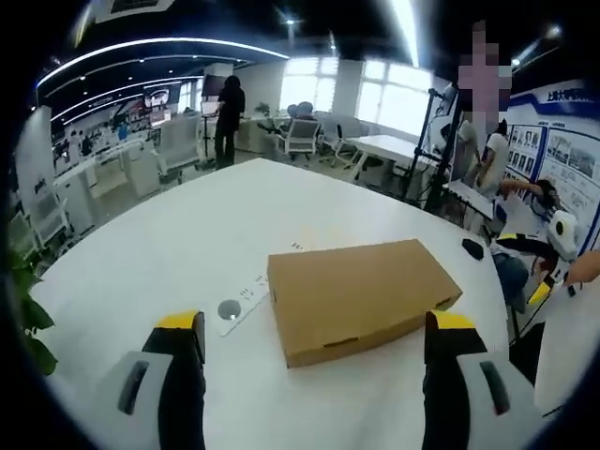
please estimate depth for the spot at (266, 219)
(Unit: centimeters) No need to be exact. The estimated depth of the spot at (266, 219) from the camera is 53 cm.
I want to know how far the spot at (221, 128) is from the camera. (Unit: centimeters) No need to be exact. The estimated depth of the spot at (221, 128) from the camera is 247 cm.
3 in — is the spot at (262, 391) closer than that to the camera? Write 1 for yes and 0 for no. 0
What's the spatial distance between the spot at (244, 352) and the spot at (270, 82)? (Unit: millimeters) Measured point to point, the spot at (244, 352) and the spot at (270, 82) are 6143 mm apart.
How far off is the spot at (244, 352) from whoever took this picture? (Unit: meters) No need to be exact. From the viewpoint of this photo, the spot at (244, 352) is 0.24 m away.
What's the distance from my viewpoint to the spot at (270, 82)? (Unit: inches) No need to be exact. Along the camera's viewing axis, the spot at (270, 82) is 175 in out.
